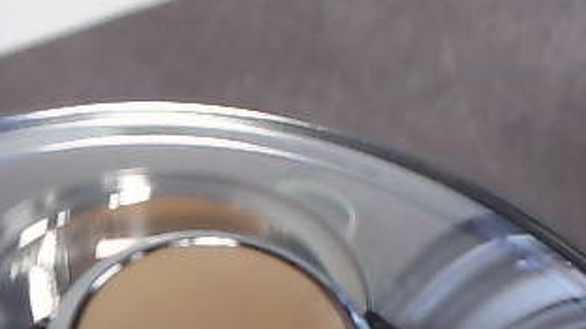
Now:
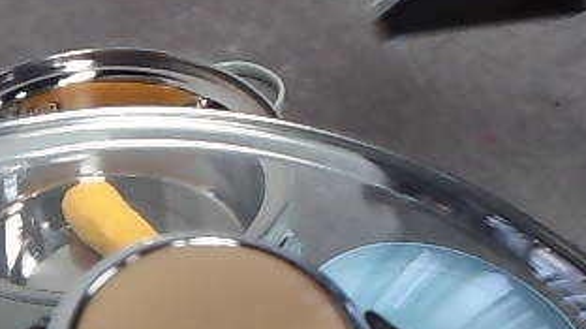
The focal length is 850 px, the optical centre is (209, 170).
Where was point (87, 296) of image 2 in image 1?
moved
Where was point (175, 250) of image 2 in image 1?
moved
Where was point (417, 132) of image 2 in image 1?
hidden
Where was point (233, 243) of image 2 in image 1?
moved
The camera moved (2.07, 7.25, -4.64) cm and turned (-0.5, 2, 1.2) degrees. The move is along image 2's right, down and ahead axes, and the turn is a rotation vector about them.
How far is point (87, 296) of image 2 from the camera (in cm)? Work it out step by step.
Match in image 1: it moved, so can't triangulate
Estimated depth: about 10.8 cm
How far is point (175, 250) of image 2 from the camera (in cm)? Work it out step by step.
Match in image 1: it moved, so can't triangulate
Estimated depth: about 11.5 cm
